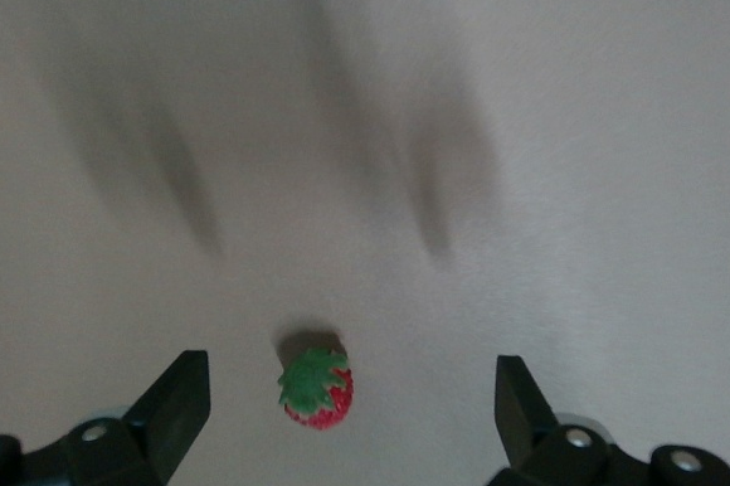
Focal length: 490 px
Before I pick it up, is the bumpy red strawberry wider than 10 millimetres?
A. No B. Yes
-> B
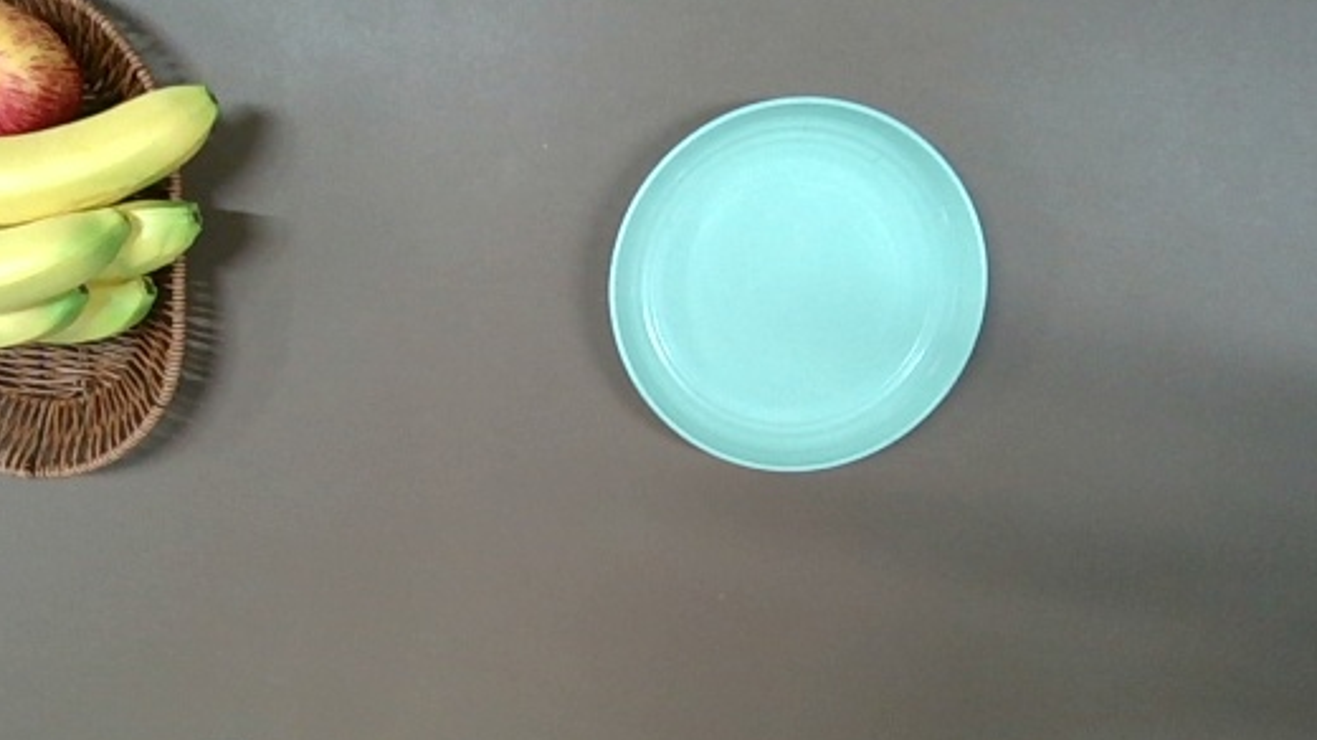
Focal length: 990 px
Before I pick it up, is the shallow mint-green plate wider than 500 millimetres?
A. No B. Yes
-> A
